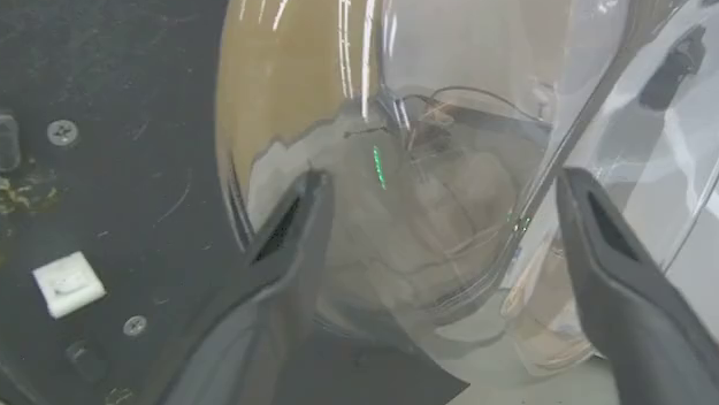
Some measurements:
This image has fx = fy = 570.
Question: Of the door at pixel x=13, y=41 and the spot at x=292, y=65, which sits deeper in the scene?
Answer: spot at x=292, y=65

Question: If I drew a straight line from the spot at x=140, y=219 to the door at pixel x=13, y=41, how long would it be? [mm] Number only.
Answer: 68

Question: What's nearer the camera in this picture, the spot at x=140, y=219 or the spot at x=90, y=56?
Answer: spot at x=90, y=56

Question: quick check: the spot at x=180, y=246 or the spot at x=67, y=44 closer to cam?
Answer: spot at x=67, y=44

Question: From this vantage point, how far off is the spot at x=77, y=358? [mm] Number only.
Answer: 218

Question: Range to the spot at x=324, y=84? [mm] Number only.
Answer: 198

